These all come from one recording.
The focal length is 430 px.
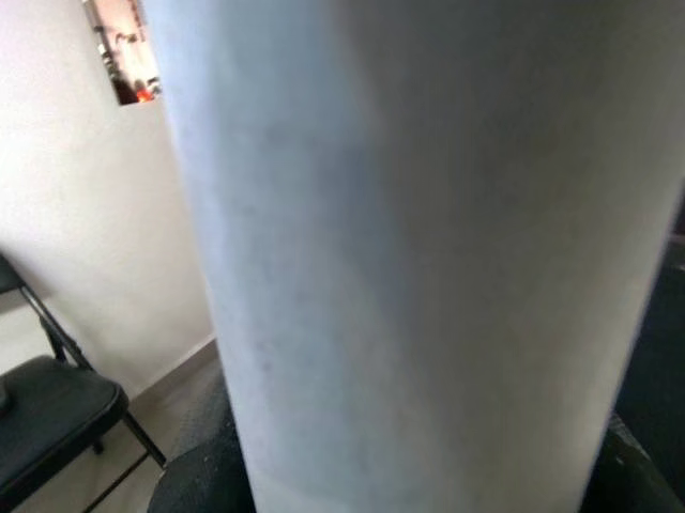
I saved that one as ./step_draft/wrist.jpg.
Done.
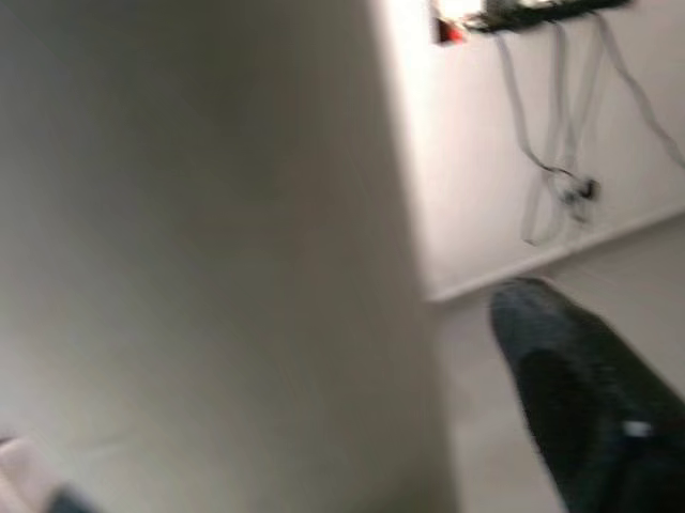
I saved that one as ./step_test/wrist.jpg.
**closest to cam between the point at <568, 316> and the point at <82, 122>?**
the point at <568, 316>

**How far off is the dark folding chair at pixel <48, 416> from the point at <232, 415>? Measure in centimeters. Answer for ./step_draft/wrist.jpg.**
92.8 centimeters

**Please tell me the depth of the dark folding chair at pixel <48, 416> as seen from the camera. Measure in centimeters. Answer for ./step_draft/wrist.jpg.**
78.5 centimeters

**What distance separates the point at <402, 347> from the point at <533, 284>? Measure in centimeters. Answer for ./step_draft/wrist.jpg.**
1.5 centimeters

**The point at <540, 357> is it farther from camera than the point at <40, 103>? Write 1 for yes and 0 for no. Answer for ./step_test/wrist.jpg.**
0

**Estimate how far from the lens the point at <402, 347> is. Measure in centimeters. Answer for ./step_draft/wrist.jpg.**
4.8 centimeters

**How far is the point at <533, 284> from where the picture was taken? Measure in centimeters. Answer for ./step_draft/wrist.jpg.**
4.6 centimeters

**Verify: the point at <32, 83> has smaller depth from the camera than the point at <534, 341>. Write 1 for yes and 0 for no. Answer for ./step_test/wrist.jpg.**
0

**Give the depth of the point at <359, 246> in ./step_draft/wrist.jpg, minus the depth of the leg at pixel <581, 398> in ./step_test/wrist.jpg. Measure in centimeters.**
-2.4 centimeters

